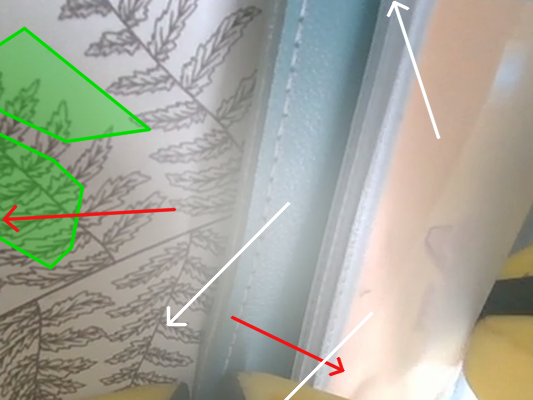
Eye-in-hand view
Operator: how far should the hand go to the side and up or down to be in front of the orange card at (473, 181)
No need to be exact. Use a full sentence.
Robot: The alignment correction needed for the orange card at (473, 181) in the tool frame is 43mm right and 35mm up.
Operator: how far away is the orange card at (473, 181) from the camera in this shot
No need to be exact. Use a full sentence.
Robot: The estimated depth of the orange card at (473, 181) from the camera is 88mm.
